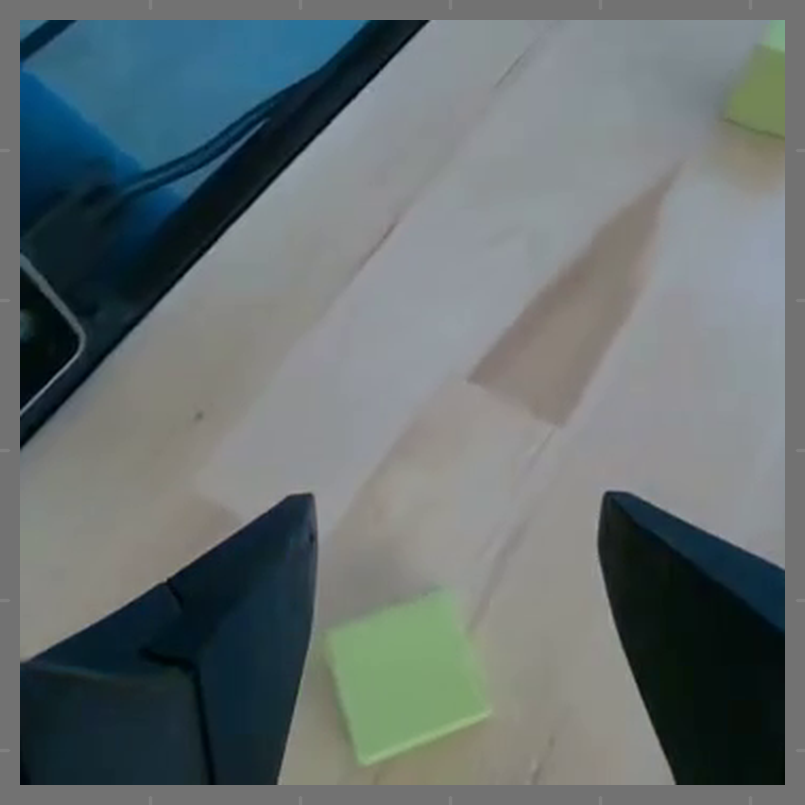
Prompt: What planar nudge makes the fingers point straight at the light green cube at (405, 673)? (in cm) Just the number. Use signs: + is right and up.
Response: -1.0, -6.1

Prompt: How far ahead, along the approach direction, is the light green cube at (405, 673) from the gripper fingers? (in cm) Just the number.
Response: 3.4

